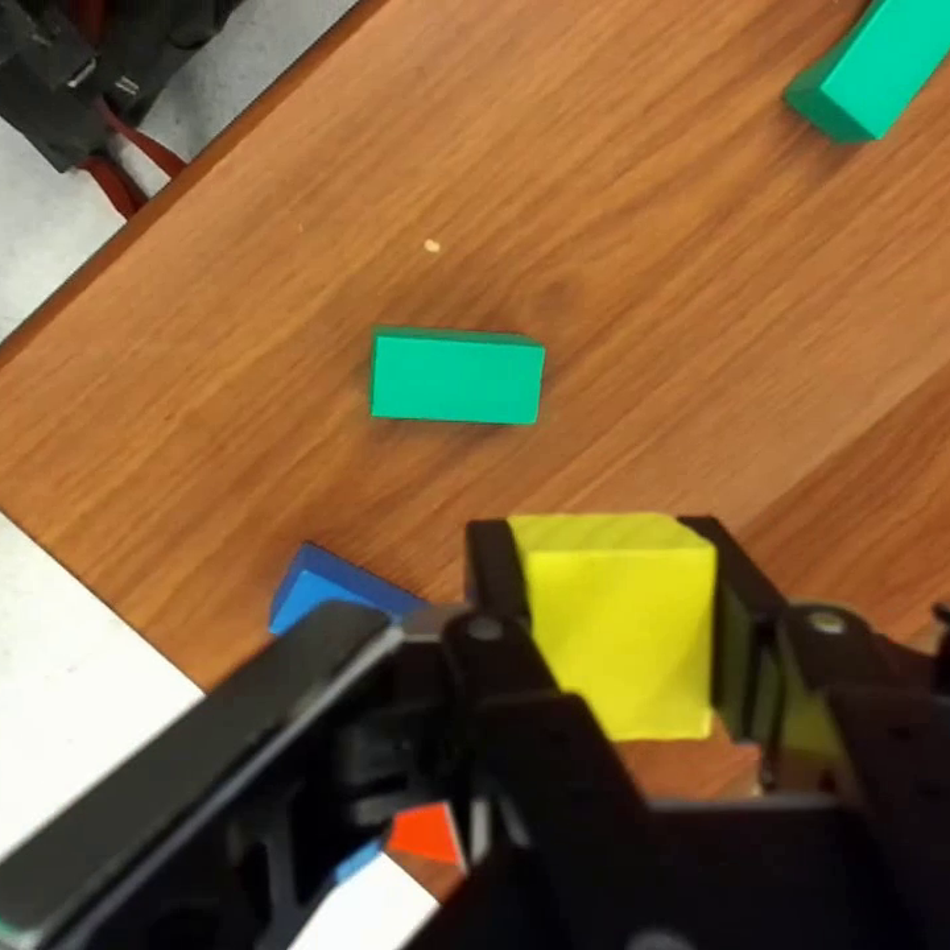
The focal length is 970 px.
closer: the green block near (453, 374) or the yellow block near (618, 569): The yellow block.
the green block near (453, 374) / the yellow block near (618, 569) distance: 20.2 cm.
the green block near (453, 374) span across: 3.1 cm.
